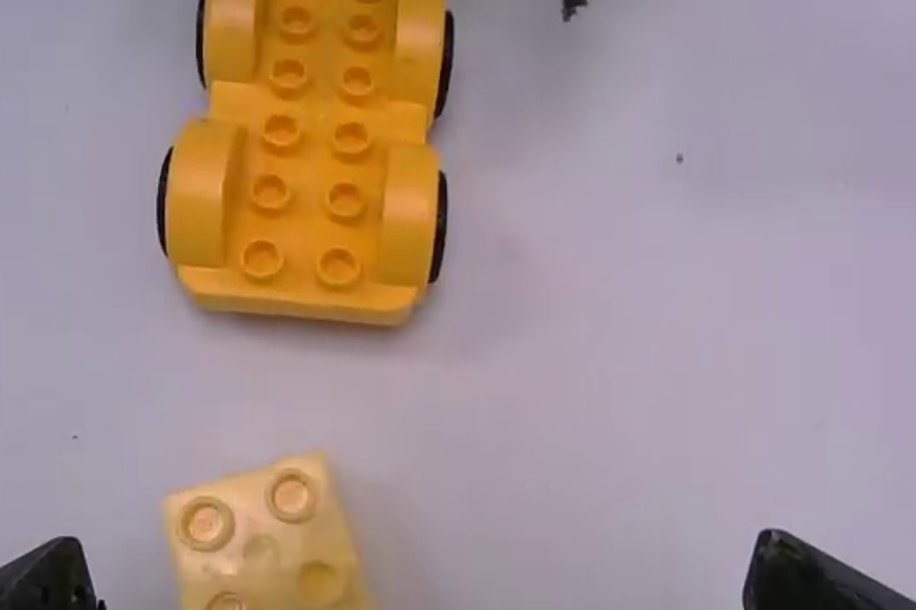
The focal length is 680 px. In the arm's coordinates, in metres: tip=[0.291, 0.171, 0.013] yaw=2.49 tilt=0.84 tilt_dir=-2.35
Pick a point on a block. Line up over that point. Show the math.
Block: pixel (275, 600)
Spot straight below the gripper: (387, 580)
Error right in the picture ≈ -0.022 m
Error up in the picture ≈ -0.004 m
Picture right, in the arm's axes = (cos(yaw), sin(yaw)) = (cos(2.49), sin(2.49)) = (-0.795, 0.606)
Picture up, in the arm's axes = (-sin(yaw), cos(yaw)) = (-0.606, -0.795)
Move = error right × picture right + error up × picture up = -0.022 × (-0.795, 0.606) + (-0.004) × (-0.606, -0.795) = (0.020, -0.010) m
Target = tip + move = (0.291, 0.171) + (0.020, -0.010) = (0.311, 0.161) m
Length of the move = √(0.020² + (-0.010)²) = 0.022 m
Lined up before the move (within 0.02 m)? 0.022 ≥ 0.02, so no
